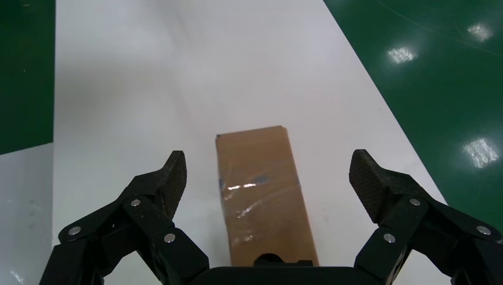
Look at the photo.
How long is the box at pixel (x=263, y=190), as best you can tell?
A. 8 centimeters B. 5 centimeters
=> A
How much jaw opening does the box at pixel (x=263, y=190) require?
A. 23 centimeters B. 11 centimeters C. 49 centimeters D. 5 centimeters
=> D
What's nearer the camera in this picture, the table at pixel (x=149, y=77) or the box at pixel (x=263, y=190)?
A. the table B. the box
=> B
